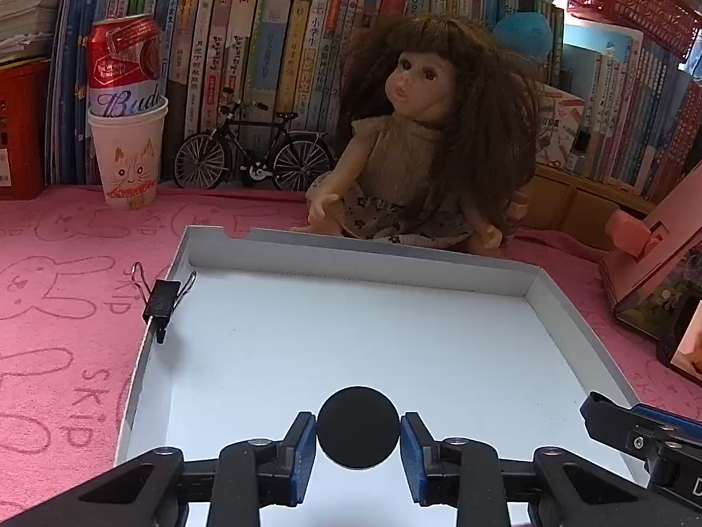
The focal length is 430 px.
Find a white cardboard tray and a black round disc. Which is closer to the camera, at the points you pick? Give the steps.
White cardboard tray: at (478, 344), depth ≈ 31.3 cm
Black round disc: at (358, 422), depth ≈ 15.5 cm
Compare the depths: 15.5 < 31.3
Closer: black round disc
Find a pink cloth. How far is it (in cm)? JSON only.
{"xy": [21, 307], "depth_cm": 23.2}
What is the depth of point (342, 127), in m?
0.405
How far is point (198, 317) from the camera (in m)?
0.265
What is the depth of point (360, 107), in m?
0.376
